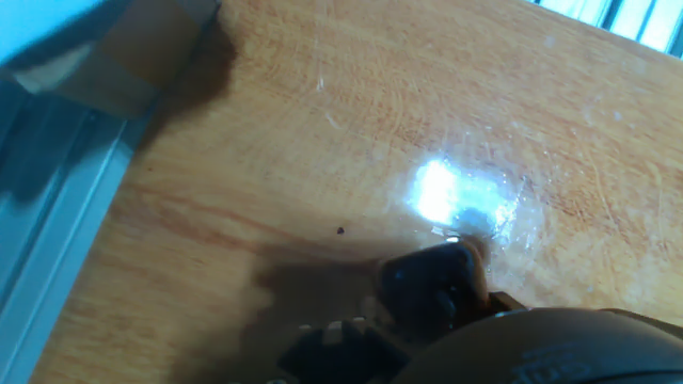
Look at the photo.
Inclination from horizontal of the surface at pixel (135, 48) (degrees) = 85
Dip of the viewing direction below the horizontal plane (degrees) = 83
